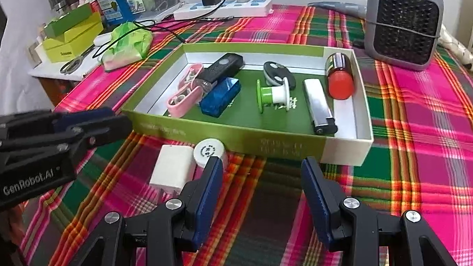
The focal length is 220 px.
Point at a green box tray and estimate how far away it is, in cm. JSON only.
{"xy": [247, 134], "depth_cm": 16.6}
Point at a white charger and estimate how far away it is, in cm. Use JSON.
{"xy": [173, 165], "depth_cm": 16.1}
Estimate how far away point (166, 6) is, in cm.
64.6
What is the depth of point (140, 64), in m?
0.342
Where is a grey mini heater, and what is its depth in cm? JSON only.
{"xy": [403, 24], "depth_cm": 22.9}
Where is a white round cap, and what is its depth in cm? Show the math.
Location: (211, 150)
Endpoints: (193, 157), (224, 146)
Apparent size = √((224 - 193)² + (157 - 146)²) = 33 px
True size ≈ 2.7 cm
Distance = focal length × true size / apparent size = 220 × 2.7 / 33 = 18.0 cm
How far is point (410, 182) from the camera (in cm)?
14.5
